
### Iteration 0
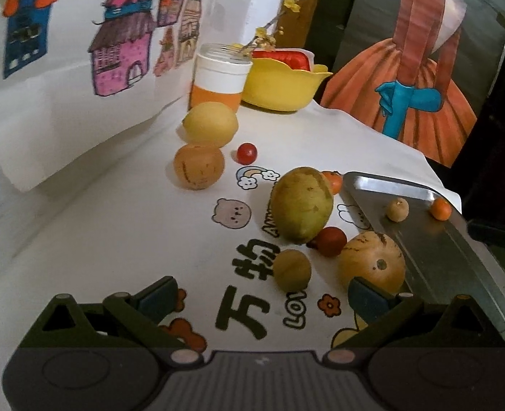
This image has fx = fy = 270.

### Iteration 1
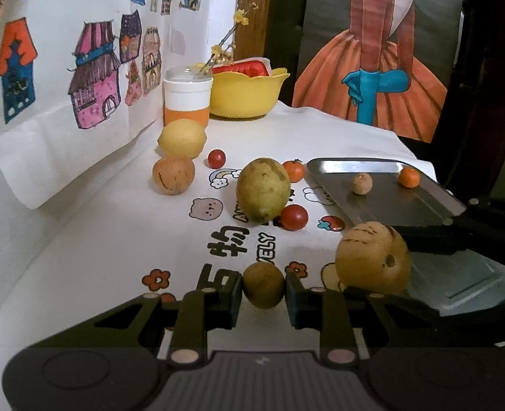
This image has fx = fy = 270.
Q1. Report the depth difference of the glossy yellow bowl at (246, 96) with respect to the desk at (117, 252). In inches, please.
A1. ~10.5 in

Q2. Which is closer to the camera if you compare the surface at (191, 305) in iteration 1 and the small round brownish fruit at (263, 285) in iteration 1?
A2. the surface at (191, 305) in iteration 1

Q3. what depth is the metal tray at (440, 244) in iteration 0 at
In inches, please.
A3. ~10.3 in

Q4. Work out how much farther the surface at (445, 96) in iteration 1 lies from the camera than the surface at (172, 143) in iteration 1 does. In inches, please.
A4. ~17.7 in

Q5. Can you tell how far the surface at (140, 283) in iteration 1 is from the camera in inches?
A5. ~7.2 in

